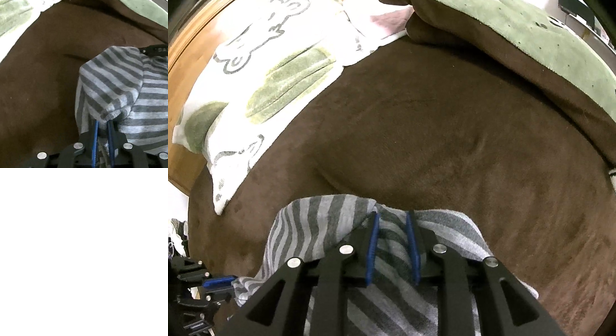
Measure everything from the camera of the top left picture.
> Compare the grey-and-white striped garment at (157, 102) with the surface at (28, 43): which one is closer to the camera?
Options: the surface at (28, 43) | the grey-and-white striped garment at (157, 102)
the grey-and-white striped garment at (157, 102)
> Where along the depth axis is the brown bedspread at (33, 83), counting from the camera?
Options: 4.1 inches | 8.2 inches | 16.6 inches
8.2 inches
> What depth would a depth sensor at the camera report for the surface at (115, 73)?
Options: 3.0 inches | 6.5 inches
6.5 inches
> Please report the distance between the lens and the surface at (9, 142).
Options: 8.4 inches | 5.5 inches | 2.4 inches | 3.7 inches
5.5 inches
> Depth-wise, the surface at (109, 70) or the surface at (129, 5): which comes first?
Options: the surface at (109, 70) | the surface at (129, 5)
the surface at (109, 70)
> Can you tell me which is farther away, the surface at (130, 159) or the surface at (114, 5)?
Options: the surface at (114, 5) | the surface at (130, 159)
the surface at (114, 5)
